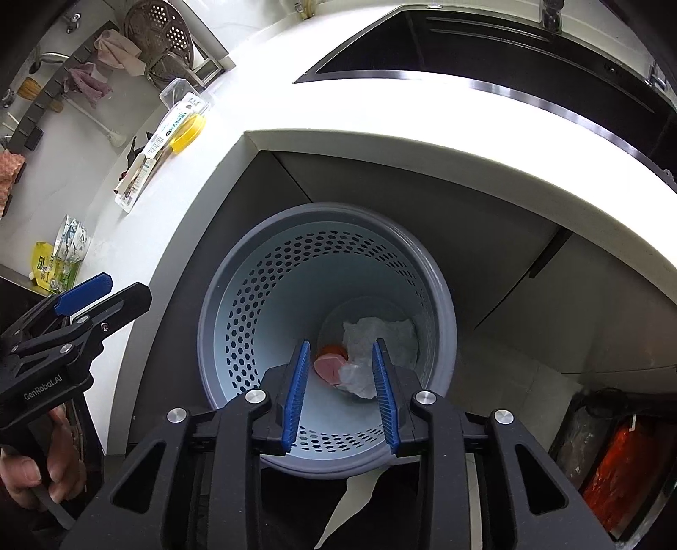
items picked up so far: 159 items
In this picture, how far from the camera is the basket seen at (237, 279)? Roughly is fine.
12 inches
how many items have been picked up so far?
so far 159 items have been picked up.
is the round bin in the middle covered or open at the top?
open at the top
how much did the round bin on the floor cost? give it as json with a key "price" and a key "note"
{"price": null, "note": "can't tell the price from a photo"}
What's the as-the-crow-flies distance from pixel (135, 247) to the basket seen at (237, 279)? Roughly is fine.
6 inches
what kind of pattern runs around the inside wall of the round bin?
rows of small holes
